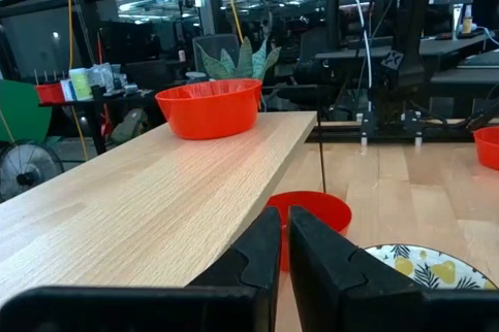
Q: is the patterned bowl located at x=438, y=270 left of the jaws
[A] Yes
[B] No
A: B
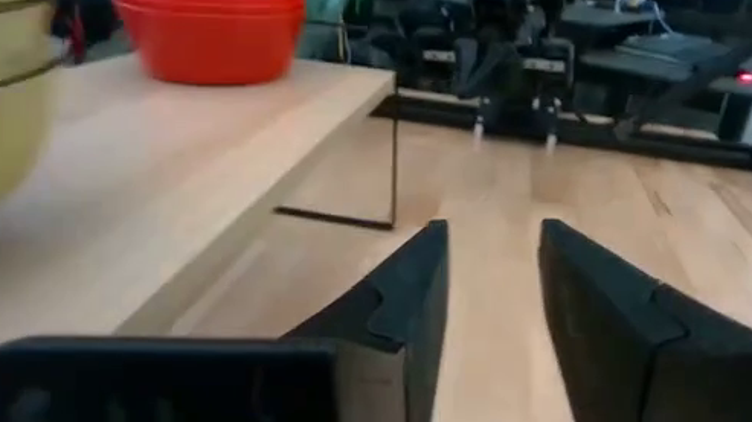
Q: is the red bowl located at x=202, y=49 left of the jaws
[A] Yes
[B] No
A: A
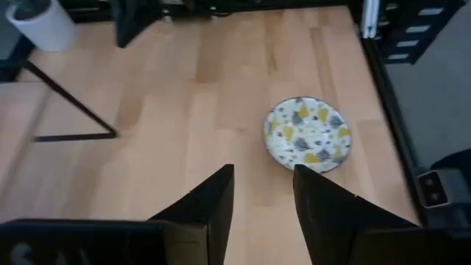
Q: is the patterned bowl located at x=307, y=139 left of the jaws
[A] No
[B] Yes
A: A
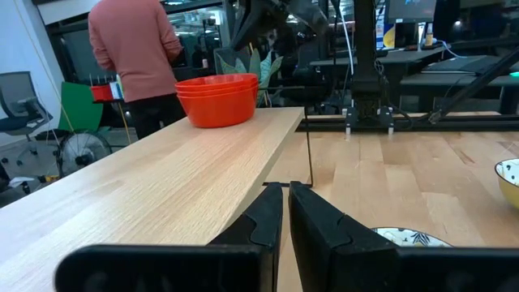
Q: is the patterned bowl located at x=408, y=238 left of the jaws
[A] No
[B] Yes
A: A
